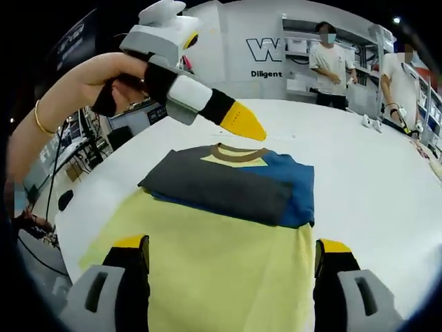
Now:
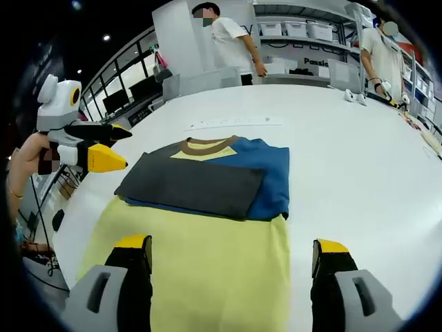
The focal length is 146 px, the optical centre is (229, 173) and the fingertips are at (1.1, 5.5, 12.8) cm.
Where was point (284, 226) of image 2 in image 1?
[310, 234]
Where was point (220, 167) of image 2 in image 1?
[252, 176]
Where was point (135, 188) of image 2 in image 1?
[163, 183]
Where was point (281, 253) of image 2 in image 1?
[307, 258]
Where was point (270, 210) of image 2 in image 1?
[298, 219]
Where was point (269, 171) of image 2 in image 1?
[297, 185]
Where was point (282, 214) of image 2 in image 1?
[309, 223]
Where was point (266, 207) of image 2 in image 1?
[294, 216]
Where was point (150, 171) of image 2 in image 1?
[179, 168]
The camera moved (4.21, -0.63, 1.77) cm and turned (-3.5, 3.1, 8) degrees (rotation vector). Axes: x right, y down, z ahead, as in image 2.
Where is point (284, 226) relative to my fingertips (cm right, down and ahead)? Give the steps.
Same point in image 1: (310, 234)
Lens distortion: too large to triangulate
Estimated depth ≈ 15.0 cm
Right of the camera ≈ 6.2 cm
Down from the camera ≈ 6.1 cm
Offset = (right, down, depth) − fingertips = (6.2, 6.1, 15.0) − (1.1, 5.5, 12.8) = (5.1, 0.6, 2.2) cm
Between the fingers? no
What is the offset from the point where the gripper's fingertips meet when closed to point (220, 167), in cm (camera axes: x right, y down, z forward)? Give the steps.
Same point in image 1: (252, 176)
Lens distortion: small
Corrected for the turn = (252, 176) rotated by (3.5, -3.1, -8) degrees = (244, 164)
Disparity in x = 244 − 220 = 24 px
Pixels from centre = 244 − 229 = 15 px
Depth = (focal length × move right − pixels from centre × move ahead) ÷ disparity = (146 × 4.21 − 15 × 1.77) ÷ 24 = (614.66 − 26.55) ÷ 24 = 588.11 ÷ 24 = 24.5 cm
Right of the camera = (x − centre x) × depth ÷ focal length = (220 − 229) × 24.5 ÷ 146 = -1.5 cm
Down from the camera = (y − centre y) × depth ÷ focal length = (167 − 173) × 24.5 ÷ 146 = -1.0 cm
Offset = (right, down, depth) − fingertips = (-1.5, -1.0, 24.5) − (1.1, 5.5, 12.8) = (-2.6, -6.5, 11.7) cm
Between the fingers? no
